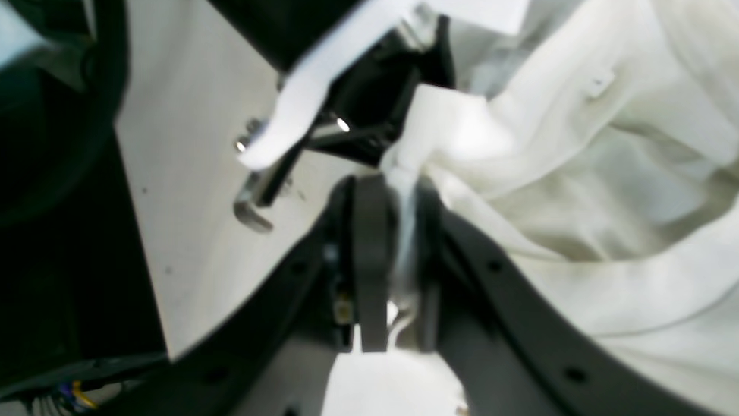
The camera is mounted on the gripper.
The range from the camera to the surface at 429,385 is 8.7 in.
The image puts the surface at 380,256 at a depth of 3.5 in.
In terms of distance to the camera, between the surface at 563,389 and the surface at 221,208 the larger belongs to the surface at 221,208.
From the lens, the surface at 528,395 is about 2.3 in away.
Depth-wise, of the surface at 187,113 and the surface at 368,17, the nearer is the surface at 368,17.
